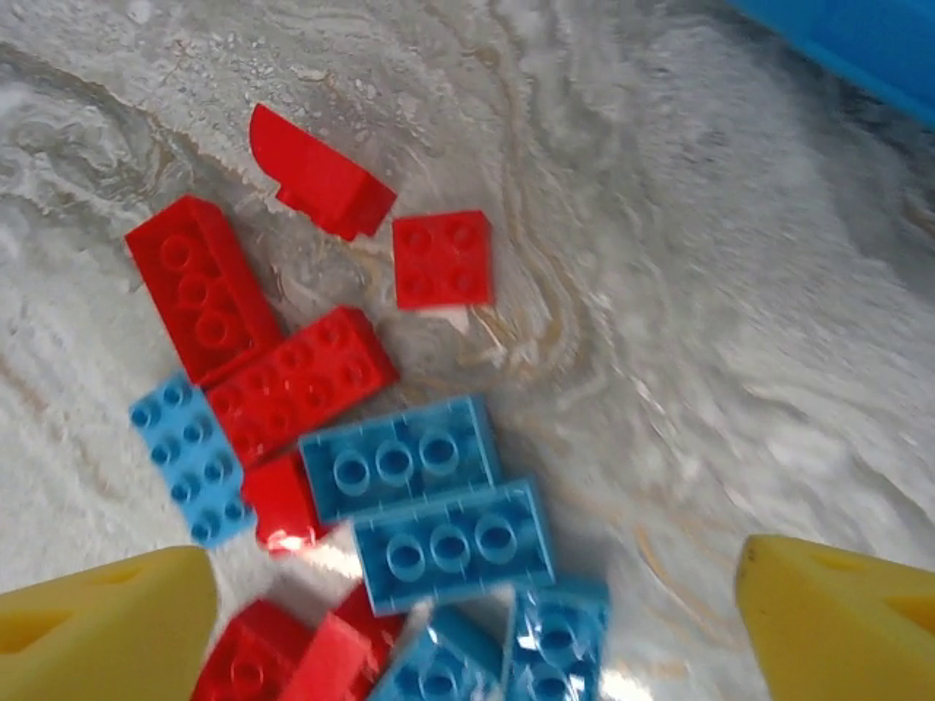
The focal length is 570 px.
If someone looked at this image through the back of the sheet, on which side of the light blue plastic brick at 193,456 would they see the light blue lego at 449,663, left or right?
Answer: left
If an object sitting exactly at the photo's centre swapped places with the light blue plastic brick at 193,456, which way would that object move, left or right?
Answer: left
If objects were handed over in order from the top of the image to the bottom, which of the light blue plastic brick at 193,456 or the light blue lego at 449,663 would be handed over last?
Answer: the light blue lego
